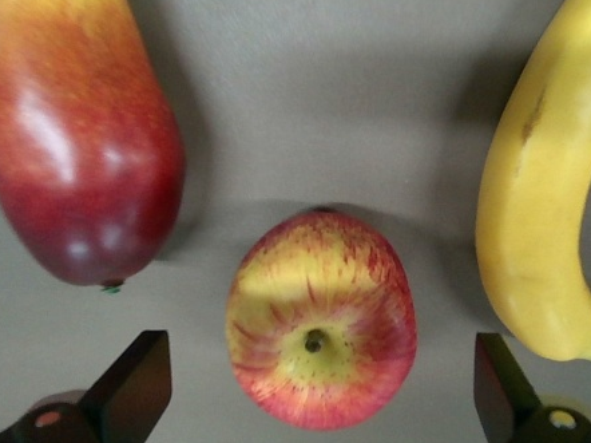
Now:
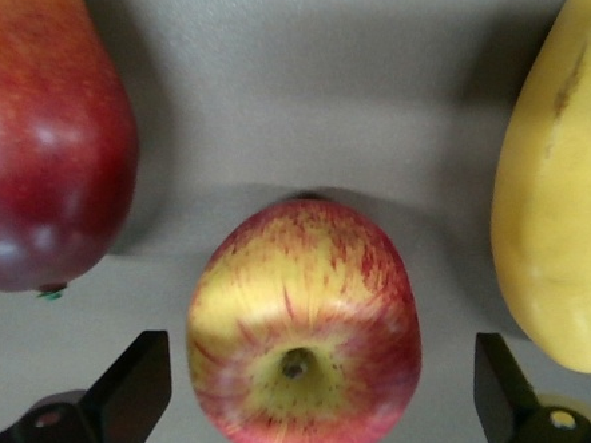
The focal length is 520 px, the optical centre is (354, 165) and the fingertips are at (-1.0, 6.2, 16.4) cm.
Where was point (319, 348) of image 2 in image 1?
[334, 327]
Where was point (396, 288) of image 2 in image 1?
[395, 281]
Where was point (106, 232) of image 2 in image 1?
[158, 238]
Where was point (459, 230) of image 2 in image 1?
[449, 238]
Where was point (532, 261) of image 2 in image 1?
[508, 262]
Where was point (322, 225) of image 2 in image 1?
[336, 231]
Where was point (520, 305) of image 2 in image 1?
[499, 300]
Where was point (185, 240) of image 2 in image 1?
[219, 246]
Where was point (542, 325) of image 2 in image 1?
[517, 317]
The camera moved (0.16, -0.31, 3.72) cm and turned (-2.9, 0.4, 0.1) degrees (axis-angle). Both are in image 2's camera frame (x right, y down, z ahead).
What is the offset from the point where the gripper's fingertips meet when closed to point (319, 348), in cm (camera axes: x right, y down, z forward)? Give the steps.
In image 1: (334, 327)
Lens distortion: small
With the camera's turn undone = (334, 327) rotated by (2.9, -0.4, -0.1) degrees = (331, 299)
Shift in y = 299 - 348 = -49 px
Pixels from centre = 299 - 165 = 134 px
Depth = (focal length · move down - pixels from centre · move ahead) / shift = (520 · (-0.31) - 134 · 3.72) / (-49) = (-161.2 - 498.48) / (-49) = -659.68 / (-49) = 13.5 cm
Right of the camera = (x - centre x) · depth / focal length = (319 - 354) · 13.5 / 520 = -0.9 cm
Down from the camera = (y - centre y) · depth / focal length = (348 - 165) · 13.5 / 520 = 4.8 cm
From the fingertips = (right, down, depth) - fingertips = (-0.9, 4.8, 13.5) - (-1.0, 6.2, 16.4) = (0.1, -1.4, -2.9) cm
Between the fingers? maybe
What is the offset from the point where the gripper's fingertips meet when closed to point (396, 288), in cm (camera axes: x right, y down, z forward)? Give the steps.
In image 1: (395, 281)
Lens distortion: small
With the camera's turn undone = (395, 281) rotated by (2.9, -0.4, -0.1) degrees = (391, 254)
Shift in y = 254 - 288 = -34 px
Pixels from centre = 254 - 165 = 89 px
Depth = (focal length · move down - pixels from centre · move ahead) / shift = (520 · (-0.31) - 89 · 3.72) / (-34) = (-161.2 - 331.08) / (-34) = -492.28 / (-34) = 14.5 cm
Right of the camera = (x - centre x) · depth / focal length = (396 - 354) · 14.5 / 520 = 1.2 cm
Down from the camera = (y - centre y) · depth / focal length = (288 - 165) · 14.5 / 520 = 3.4 cm
From the fingertips = (right, down, depth) - fingertips = (1.2, 3.4, 14.5) - (-1.0, 6.2, 16.4) = (2.2, -2.8, -1.9) cm
Between the fingers? no
